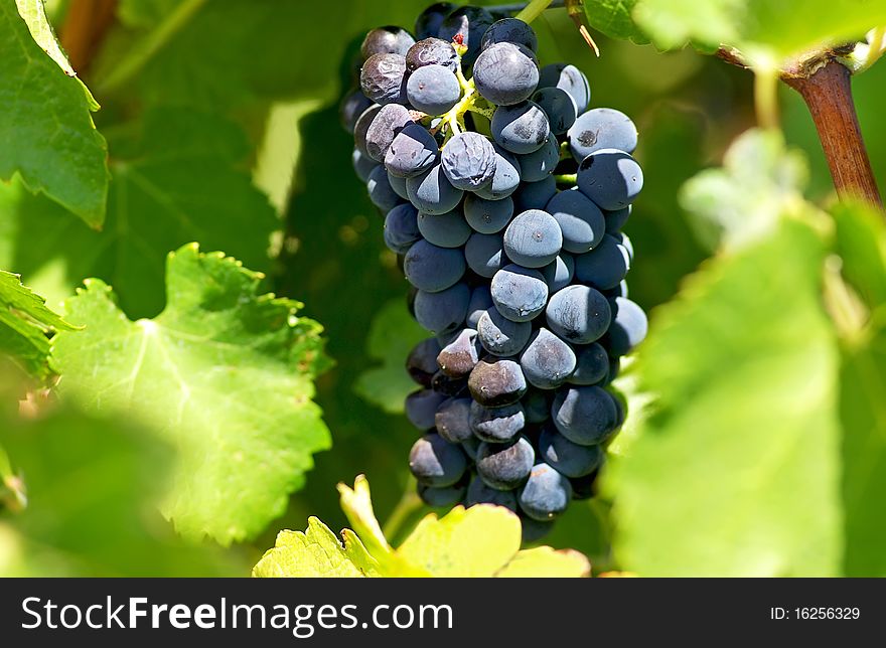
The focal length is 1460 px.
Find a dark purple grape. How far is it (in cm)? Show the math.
Location: (505, 73)
Edges: (474, 79), (538, 67)
Apparent size = √((538 - 474)² + (79 - 67)²) = 65 px
Real size ≈ 1.3 cm
Distance from the camera = focal length · real size / apparent size = 1460 · 1.3 / 65 = 29.2 cm
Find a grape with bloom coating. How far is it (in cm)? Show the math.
Location: (610, 178)
Edges: (578, 167), (640, 189)
Apparent size = √((640 - 578)² + (189 - 167)²) = 66 px
Real size ≈ 1.4 cm
Distance from the camera = focal length · real size / apparent size = 1460 · 1.4 / 66 = 31.0 cm
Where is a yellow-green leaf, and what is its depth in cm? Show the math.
Location: (316, 554)
Edges: (262, 556), (371, 555)
Apparent size = √((371 - 262)² + (556 - 555)²) = 109 px
Real size ≈ 2.4 cm
Distance from the camera = focal length · real size / apparent size = 1460 · 2.4 / 109 = 32.1 cm
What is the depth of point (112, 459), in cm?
24.9
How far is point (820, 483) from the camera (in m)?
0.262
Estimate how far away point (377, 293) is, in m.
0.419
